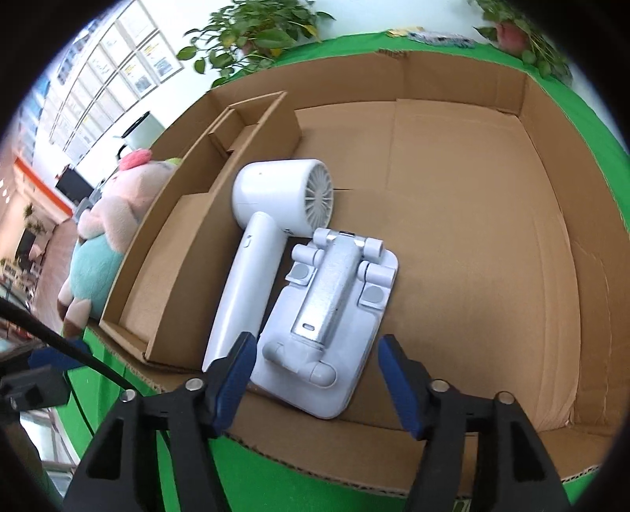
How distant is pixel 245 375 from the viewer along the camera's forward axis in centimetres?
9.7

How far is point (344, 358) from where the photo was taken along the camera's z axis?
125mm

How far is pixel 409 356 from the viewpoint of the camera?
0.427 ft

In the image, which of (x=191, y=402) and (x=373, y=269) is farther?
(x=373, y=269)

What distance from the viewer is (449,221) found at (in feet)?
0.51

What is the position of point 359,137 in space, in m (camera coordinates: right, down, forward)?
(0.046, -0.145, 0.224)

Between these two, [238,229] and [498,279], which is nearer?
[498,279]

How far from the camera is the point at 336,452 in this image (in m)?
0.08

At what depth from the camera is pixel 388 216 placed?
17.3cm

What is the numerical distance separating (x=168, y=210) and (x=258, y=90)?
0.791ft

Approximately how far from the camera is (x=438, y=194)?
0.552ft

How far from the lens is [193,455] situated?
4.4 centimetres

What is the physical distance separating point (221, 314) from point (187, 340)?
30 mm

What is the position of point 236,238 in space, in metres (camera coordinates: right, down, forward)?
(-0.059, -0.026, 0.171)

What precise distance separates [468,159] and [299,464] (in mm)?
252

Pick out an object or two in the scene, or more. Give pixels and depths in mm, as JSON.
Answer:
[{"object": "white folding stand", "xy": [331, 315], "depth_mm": 129}, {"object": "cardboard divider insert", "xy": [176, 268], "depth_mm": 131}, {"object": "white hair dryer", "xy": [271, 220], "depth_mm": 157}, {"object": "shallow cardboard box", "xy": [492, 236], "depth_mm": 140}]

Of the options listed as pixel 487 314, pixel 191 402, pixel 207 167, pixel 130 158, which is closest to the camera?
pixel 191 402

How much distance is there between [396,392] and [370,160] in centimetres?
19.5
